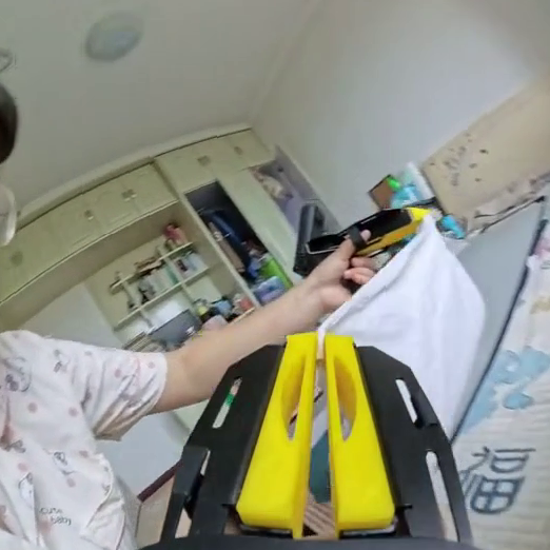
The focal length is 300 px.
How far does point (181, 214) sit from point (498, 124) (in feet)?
13.93

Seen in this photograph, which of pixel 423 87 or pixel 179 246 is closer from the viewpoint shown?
pixel 423 87

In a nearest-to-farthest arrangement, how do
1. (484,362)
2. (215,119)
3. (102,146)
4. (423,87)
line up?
(484,362) < (423,87) < (102,146) < (215,119)

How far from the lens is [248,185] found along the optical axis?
15.603 ft

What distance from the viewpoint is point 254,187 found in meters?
4.79

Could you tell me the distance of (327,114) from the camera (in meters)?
3.96

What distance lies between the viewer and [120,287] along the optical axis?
171.80 inches

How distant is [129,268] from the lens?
14.863ft

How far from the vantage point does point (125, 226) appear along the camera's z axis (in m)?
4.01

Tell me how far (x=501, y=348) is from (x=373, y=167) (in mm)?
3711

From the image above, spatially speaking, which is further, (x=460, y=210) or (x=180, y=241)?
(x=180, y=241)

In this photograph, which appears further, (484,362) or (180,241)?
(180,241)

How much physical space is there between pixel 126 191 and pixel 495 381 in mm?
4783

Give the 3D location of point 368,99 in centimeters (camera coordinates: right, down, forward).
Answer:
(106.5, -225.6, 339.0)

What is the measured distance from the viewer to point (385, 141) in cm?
348.3

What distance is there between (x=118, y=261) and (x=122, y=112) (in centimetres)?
221.0

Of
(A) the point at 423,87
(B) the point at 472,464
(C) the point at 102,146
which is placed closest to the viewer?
(B) the point at 472,464

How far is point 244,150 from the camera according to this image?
4964 mm

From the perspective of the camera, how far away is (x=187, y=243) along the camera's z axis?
4.76 m

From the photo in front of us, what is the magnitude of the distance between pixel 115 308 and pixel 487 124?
525.9 centimetres

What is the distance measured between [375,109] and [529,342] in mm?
3712

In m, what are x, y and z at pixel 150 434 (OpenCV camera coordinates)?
(-1.833, 2.109, 3.614)

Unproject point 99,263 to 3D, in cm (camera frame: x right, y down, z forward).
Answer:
(-267.3, -27.9, 424.4)
